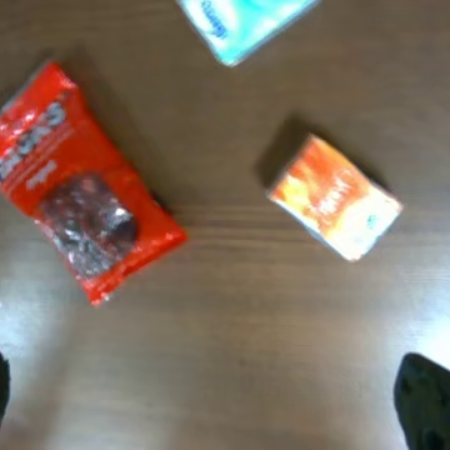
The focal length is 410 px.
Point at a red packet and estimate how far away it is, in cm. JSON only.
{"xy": [44, 154], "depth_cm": 31.3}
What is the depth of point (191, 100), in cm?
30.1
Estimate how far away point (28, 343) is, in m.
0.409
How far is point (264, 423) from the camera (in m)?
0.370
